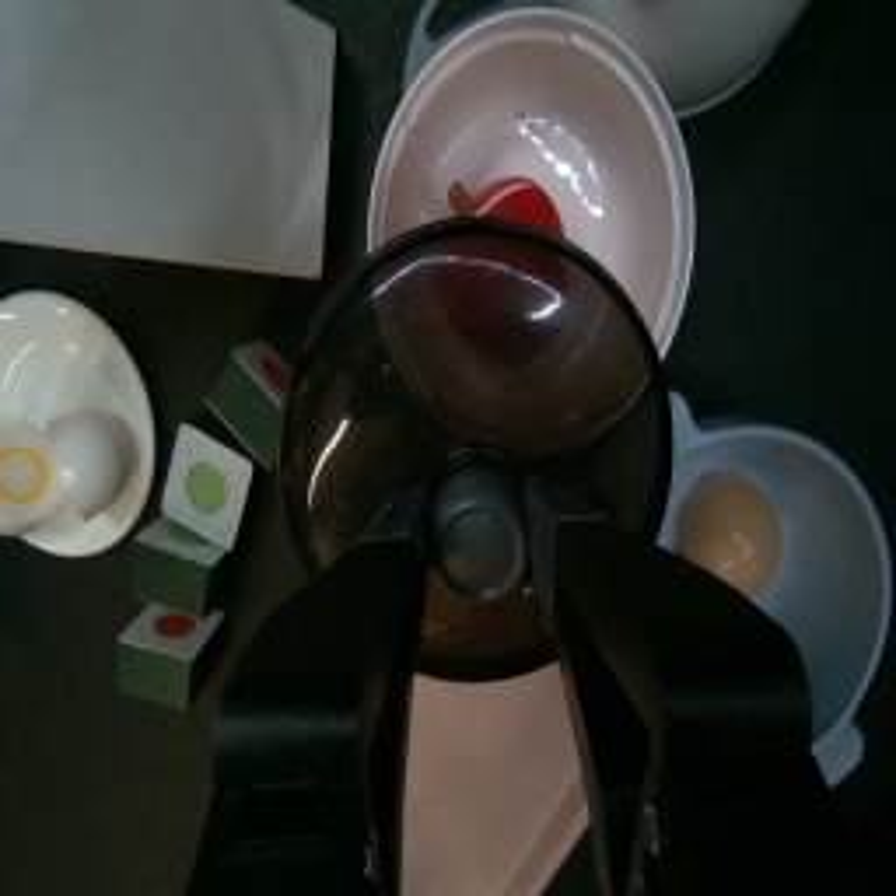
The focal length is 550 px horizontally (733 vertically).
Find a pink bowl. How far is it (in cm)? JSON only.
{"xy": [530, 141], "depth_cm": 22.9}
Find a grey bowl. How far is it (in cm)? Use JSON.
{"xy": [827, 565], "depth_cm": 25.7}
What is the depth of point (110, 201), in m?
0.164
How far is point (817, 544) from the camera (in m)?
0.259
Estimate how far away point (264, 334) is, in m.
0.261
